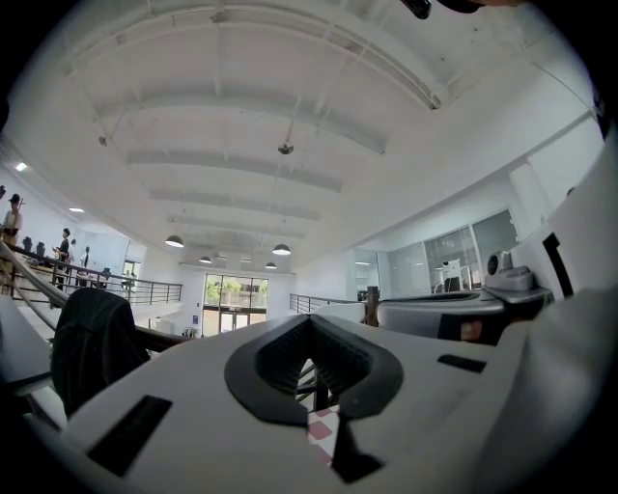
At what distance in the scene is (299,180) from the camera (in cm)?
300.3

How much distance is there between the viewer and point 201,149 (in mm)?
2127

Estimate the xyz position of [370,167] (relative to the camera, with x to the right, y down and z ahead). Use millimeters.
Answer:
(1235, -1567, 2569)

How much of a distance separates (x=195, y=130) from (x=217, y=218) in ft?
9.344

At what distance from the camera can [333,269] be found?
378.5 centimetres

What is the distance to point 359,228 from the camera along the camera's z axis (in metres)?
2.808

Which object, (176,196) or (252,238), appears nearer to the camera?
(176,196)

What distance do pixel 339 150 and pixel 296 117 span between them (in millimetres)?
1000

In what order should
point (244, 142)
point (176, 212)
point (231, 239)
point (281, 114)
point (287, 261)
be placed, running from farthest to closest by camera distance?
point (287, 261) > point (231, 239) > point (176, 212) > point (244, 142) > point (281, 114)

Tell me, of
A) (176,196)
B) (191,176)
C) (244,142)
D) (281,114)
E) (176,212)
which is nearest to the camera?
(281,114)

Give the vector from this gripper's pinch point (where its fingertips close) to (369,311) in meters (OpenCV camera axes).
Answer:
(1.035, 1.068, 2.151)

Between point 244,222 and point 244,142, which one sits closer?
point 244,142

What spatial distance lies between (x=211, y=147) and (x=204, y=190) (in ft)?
4.608

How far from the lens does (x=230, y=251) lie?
18.860ft

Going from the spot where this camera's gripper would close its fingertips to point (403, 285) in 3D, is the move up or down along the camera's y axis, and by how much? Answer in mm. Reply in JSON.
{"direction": "down", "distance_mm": 1061}

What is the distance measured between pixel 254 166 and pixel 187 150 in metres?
1.439

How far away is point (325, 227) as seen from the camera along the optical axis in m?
4.021

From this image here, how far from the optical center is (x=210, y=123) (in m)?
1.691

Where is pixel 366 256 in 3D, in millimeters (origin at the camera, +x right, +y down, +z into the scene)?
(1758, 315, 4220)

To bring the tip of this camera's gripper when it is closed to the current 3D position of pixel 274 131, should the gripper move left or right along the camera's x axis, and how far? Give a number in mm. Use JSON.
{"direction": "left", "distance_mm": 561}

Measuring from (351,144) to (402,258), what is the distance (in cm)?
331.5

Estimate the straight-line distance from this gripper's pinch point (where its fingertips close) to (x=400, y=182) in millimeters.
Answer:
2536

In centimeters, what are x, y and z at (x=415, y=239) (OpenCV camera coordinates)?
(276.7, -15.6, 325.9)

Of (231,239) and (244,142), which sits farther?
(231,239)

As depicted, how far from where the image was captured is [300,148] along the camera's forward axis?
2.331m

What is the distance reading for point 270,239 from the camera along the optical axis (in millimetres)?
5380

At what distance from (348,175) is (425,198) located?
1.782 m
